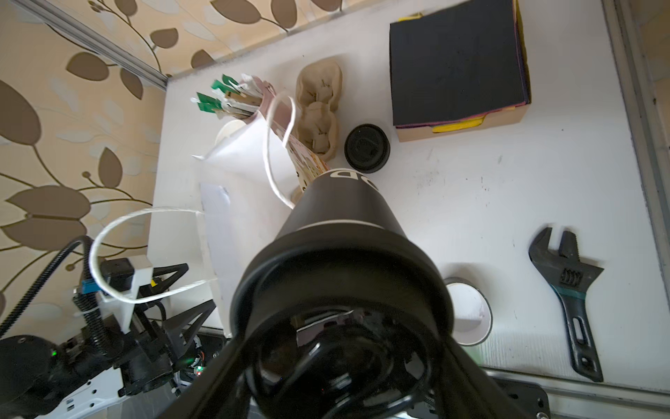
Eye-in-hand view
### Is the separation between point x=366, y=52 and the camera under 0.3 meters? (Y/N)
N

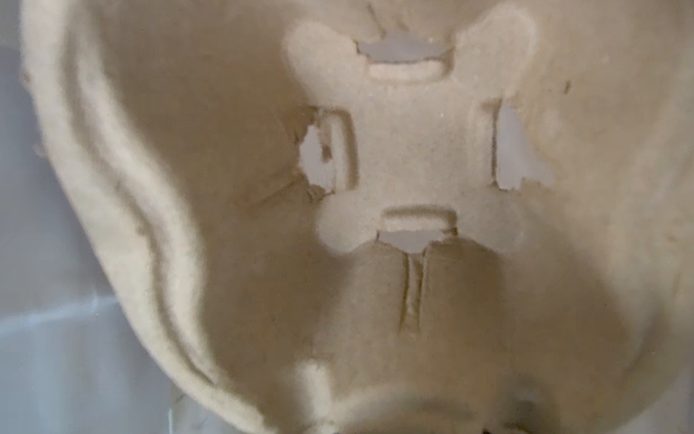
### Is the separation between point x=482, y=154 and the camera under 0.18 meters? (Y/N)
Y

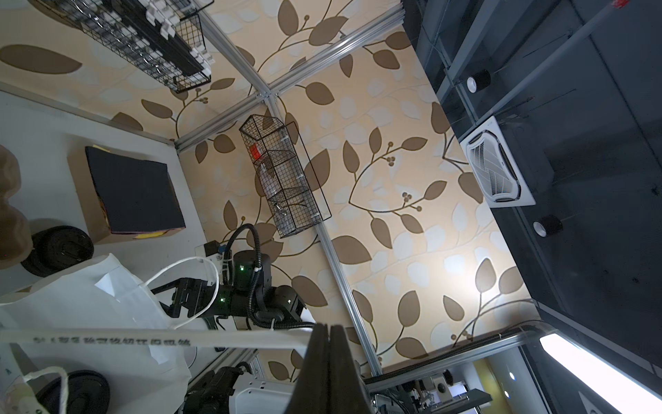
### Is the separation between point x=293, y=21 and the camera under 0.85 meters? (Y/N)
Y

